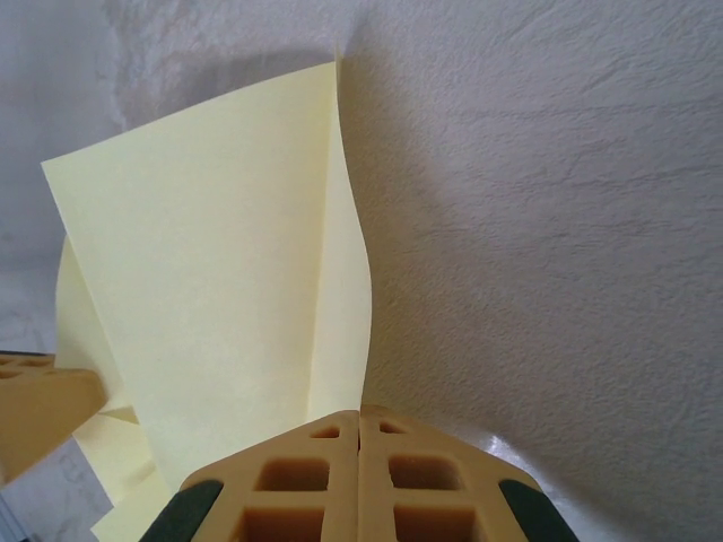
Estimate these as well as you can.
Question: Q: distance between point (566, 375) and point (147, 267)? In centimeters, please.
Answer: 12.7 centimeters

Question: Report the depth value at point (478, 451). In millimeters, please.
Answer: 72 millimeters

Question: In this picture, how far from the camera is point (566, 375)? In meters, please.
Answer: 0.083 meters

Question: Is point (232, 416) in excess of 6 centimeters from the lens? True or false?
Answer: true

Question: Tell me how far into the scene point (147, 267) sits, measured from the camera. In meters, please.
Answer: 0.146 meters

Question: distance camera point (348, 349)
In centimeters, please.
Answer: 11.6 centimeters

